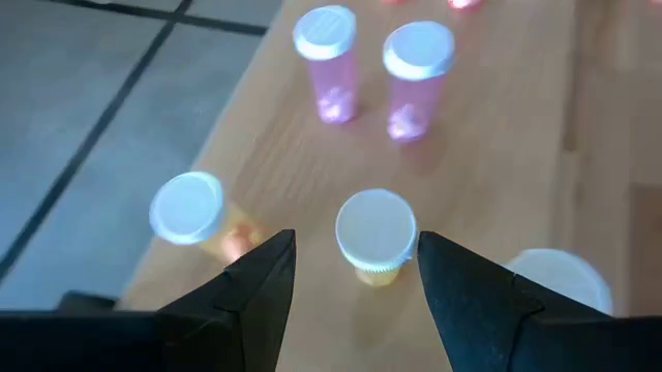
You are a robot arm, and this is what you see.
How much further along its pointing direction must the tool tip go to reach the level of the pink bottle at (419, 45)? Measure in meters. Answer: That'd be 0.05 m.
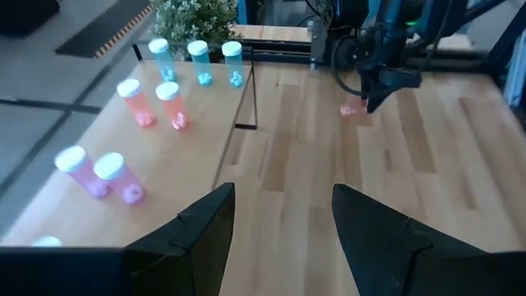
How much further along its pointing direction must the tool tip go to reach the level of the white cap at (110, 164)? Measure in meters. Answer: That'd be 0.13 m.
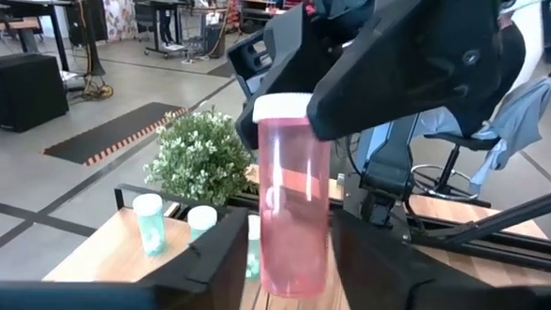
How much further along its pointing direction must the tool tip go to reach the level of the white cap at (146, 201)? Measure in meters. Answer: That'd be 0.17 m.
